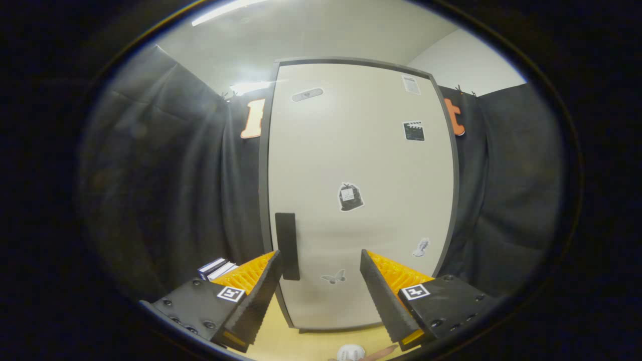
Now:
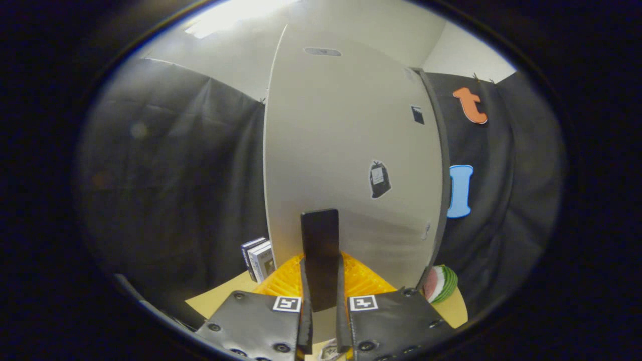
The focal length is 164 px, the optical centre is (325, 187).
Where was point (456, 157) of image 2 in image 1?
hidden
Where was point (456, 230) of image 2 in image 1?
hidden
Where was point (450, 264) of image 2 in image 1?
hidden
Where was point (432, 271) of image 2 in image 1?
hidden
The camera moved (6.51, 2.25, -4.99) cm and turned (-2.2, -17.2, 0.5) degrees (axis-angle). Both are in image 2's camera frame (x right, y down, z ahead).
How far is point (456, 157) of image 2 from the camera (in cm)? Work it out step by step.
Same point in image 1: hidden, so can't triangulate
Depth ≈ 60.3 cm
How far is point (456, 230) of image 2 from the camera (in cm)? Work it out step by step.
Same point in image 1: hidden, so can't triangulate
Depth ≈ 63.5 cm
